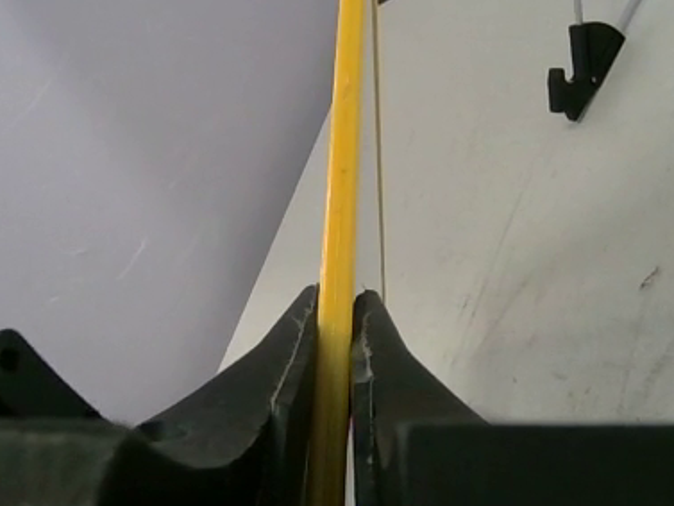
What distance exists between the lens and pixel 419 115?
0.718 meters

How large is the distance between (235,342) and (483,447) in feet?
2.889

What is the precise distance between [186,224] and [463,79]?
0.431 metres

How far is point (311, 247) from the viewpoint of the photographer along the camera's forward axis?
80.9 centimetres

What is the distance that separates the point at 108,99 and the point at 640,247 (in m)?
0.694

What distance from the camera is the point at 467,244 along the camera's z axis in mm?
550

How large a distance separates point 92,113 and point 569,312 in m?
0.664

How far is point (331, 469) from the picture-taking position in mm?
104

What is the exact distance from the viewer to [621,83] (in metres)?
0.472

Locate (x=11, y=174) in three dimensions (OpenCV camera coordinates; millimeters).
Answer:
(-381, -93, 834)

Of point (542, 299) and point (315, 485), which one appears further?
point (542, 299)

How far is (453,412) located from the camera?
3.37 inches

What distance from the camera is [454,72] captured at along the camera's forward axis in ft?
2.272

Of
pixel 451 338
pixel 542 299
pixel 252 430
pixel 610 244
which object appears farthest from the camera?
pixel 451 338

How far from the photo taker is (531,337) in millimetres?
445

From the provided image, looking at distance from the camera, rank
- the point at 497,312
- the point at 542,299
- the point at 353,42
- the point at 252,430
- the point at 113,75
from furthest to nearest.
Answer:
the point at 113,75, the point at 497,312, the point at 542,299, the point at 353,42, the point at 252,430

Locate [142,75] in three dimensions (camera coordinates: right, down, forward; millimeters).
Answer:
(-249, -227, 899)

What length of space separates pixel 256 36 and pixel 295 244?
31.6cm

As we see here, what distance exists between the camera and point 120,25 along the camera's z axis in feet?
2.906

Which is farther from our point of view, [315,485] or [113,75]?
[113,75]

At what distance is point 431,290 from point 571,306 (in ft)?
0.506

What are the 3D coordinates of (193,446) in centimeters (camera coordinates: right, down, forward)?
(-1.5, 2.0, 7.3)

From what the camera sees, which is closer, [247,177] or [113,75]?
[113,75]
